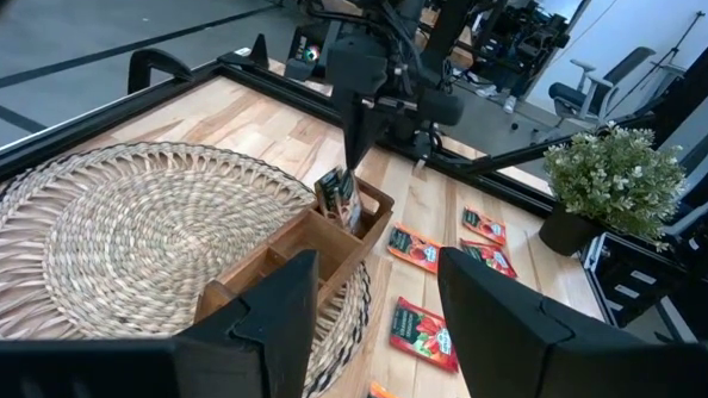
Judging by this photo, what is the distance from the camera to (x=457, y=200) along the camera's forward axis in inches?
26.52

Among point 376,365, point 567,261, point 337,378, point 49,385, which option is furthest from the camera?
point 567,261

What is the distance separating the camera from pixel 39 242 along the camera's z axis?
0.33m

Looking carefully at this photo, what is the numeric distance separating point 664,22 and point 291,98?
461.3 cm

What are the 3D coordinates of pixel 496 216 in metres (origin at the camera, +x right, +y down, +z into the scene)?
(0.250, 0.030, 0.682)

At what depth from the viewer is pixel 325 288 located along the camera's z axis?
342 mm

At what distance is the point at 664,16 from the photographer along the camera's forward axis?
12.281 ft

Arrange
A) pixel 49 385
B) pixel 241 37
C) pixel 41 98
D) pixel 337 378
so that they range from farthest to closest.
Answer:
pixel 241 37
pixel 41 98
pixel 337 378
pixel 49 385

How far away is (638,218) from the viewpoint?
54.8 cm

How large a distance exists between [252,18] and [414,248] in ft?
13.39

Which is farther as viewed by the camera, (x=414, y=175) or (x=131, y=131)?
(x=414, y=175)

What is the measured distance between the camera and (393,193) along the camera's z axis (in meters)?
0.62

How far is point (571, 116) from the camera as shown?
3923mm

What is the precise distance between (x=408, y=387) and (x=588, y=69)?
4640 mm

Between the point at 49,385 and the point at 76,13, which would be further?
the point at 76,13

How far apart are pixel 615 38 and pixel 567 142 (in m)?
4.22

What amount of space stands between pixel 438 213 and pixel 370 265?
19.7 centimetres

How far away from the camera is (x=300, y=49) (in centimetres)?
257.6

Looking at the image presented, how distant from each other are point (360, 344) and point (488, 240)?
1.054ft

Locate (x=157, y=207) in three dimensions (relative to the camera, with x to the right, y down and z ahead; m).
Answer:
(-0.210, 0.010, 0.408)

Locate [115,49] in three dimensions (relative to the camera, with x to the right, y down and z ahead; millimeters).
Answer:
(-1531, -959, 2422)

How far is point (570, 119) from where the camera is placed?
3.95 m

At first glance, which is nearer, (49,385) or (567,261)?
(49,385)
